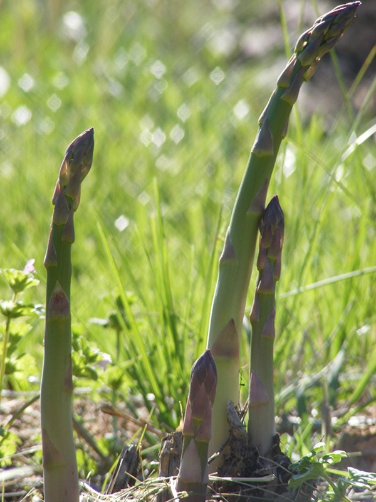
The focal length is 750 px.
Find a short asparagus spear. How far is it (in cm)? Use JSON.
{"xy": [265, 329], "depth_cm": 38.5}
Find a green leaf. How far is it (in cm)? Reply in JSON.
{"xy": [307, 475], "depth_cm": 35.7}
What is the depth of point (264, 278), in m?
0.384
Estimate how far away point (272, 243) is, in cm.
38.4
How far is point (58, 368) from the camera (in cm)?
37.1
